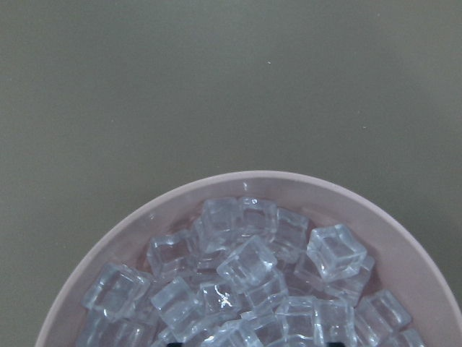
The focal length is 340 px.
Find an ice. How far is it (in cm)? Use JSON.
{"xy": [337, 254], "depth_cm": 17.9}
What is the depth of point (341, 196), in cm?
16.4
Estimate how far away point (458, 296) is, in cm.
26.3
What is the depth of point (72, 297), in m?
0.15
